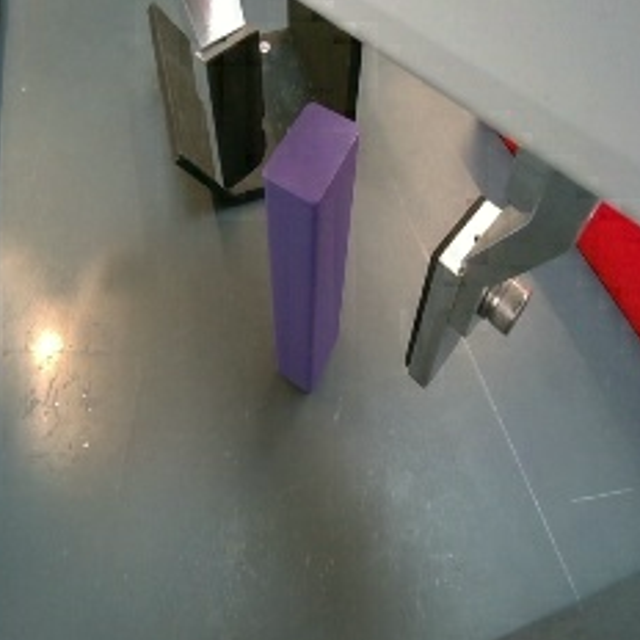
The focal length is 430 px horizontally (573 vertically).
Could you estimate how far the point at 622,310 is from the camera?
243 mm

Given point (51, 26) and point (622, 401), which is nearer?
point (622, 401)

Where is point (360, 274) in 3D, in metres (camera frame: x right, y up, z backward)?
(0.023, 0.019, -0.247)

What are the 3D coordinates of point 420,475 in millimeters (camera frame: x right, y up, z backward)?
(47, -54, -200)

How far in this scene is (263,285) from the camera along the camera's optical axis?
0.242 m

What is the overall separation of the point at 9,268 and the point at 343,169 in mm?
211

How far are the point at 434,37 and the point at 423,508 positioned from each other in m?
0.161

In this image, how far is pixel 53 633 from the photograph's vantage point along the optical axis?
167mm

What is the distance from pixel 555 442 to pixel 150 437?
19.6 cm

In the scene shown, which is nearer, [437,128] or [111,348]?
[111,348]

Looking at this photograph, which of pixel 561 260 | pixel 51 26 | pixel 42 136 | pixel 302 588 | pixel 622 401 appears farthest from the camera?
pixel 51 26

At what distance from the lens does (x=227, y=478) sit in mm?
196

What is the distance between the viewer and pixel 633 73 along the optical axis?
0.055 metres

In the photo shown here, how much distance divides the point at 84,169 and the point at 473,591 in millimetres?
286

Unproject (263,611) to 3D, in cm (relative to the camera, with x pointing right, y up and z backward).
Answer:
(-2.3, -9.0, -17.4)

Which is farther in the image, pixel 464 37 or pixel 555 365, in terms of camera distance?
pixel 555 365

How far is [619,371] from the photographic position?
227 millimetres

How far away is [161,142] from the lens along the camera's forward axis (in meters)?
0.287

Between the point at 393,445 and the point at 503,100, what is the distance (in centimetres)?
15.7

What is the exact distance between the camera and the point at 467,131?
30.1 centimetres

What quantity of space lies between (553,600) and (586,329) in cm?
11.1

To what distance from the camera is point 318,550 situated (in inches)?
7.29

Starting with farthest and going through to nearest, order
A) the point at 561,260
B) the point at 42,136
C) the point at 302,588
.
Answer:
the point at 42,136
the point at 561,260
the point at 302,588
